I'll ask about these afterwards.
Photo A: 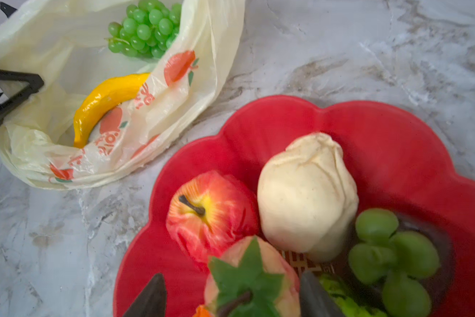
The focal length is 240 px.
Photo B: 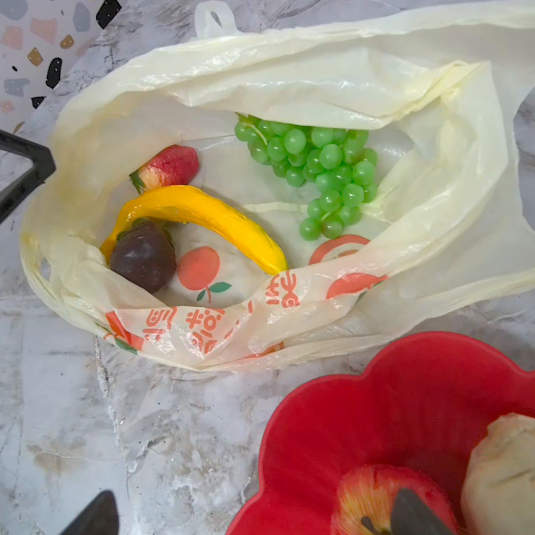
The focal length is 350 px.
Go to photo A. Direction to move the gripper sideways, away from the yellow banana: right.
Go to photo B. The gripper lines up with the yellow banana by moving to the left.
